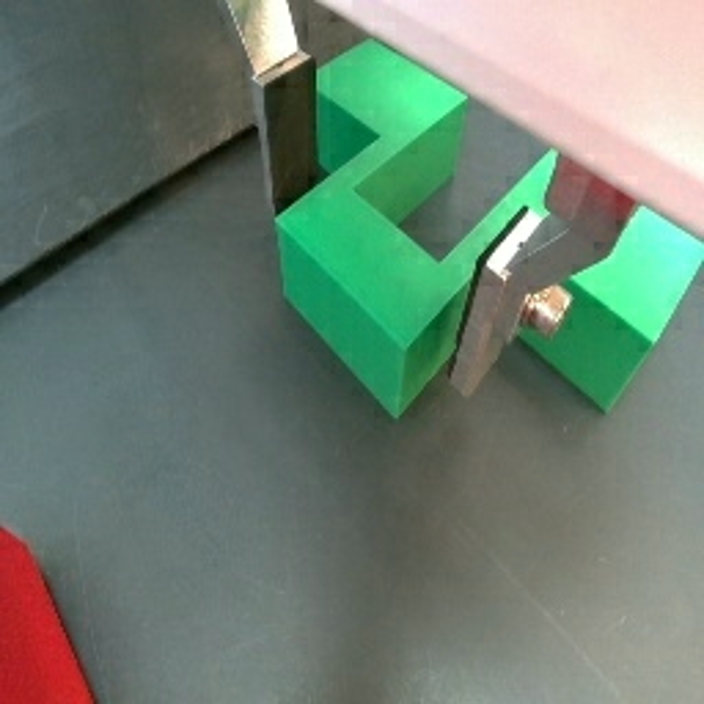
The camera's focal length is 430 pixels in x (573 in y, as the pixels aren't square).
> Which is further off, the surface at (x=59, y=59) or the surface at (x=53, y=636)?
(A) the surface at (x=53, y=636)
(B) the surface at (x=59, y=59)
B
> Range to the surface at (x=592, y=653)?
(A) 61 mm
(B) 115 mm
B
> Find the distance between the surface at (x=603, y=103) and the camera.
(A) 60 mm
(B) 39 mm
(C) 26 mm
A
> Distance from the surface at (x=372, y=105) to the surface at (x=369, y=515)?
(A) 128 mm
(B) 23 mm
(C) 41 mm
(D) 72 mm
A
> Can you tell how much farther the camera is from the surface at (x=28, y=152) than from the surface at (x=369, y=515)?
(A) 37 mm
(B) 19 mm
A
